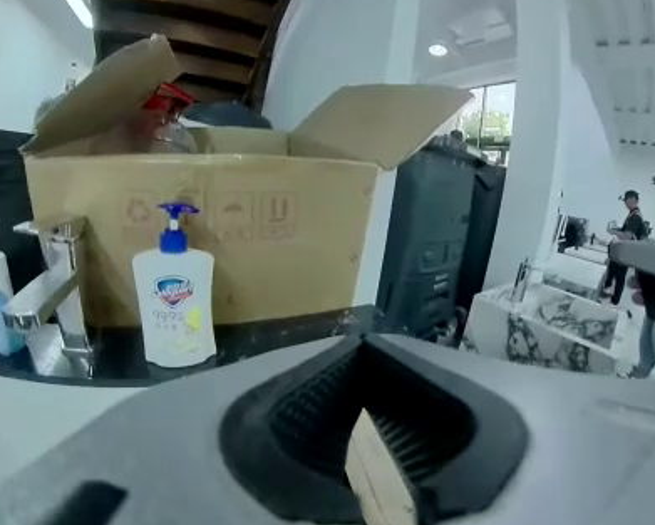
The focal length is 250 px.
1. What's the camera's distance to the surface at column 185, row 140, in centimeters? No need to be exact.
The depth is 52 cm.
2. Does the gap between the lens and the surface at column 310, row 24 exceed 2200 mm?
No
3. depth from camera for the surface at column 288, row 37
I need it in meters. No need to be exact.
I'd say 1.39 m.
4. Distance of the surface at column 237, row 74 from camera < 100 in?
Yes
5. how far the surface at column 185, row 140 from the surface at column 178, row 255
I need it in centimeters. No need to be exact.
Roughly 42 cm in a straight line.
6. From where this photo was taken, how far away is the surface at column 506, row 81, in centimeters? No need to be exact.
Estimated at 389 cm.
